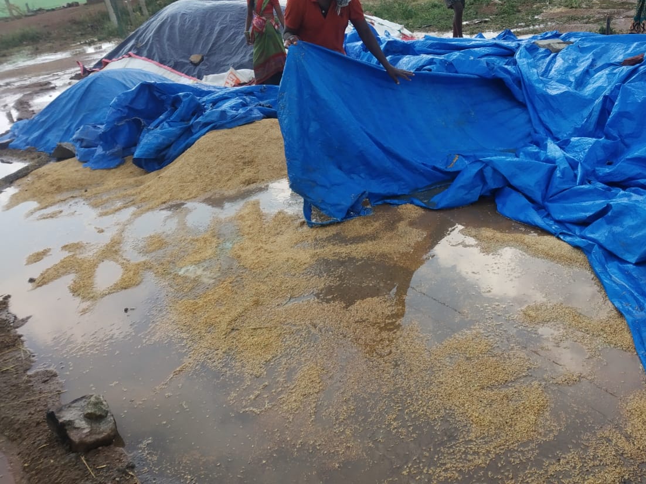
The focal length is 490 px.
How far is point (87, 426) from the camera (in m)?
1.879
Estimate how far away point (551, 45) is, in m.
4.520
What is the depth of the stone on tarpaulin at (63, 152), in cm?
522.7
